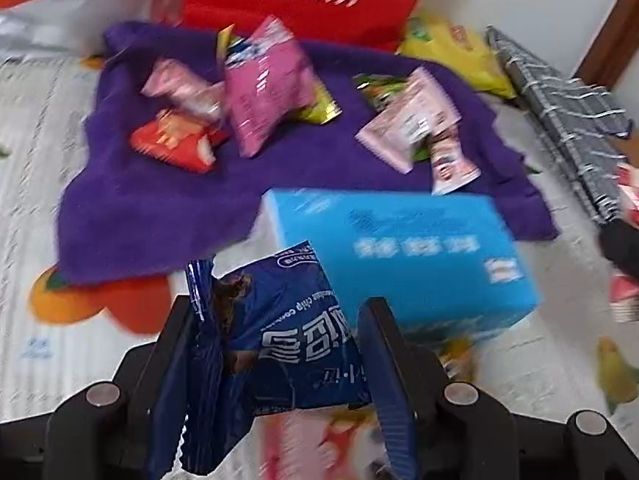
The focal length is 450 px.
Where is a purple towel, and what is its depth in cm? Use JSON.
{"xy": [134, 215], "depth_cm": 23.8}
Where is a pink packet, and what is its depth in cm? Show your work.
Position in the image: (269, 79)
Edges: (227, 105), (308, 59)
Size in the image = √((308 − 227)² + (105 − 59)²) = 93 px
Real size ≈ 7.4 cm
Depth = focal length × real size / size in the image = 450 × 7.4 / 93 = 35.8 cm
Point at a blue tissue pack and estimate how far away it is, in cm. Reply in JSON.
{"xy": [444, 262], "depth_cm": 22.9}
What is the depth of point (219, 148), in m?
0.331
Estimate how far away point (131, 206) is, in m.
0.237
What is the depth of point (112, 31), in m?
0.342
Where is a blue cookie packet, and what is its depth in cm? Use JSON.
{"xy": [273, 345], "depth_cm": 10.5}
